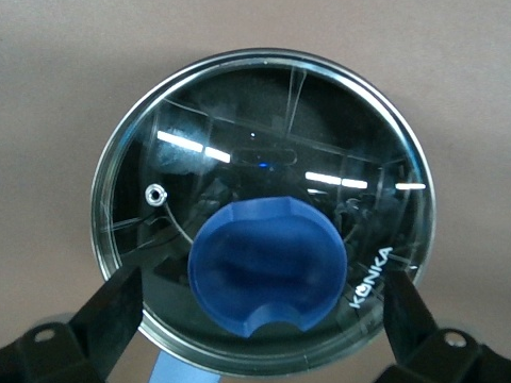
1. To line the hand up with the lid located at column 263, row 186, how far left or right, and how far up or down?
4 mm left / 30 mm up
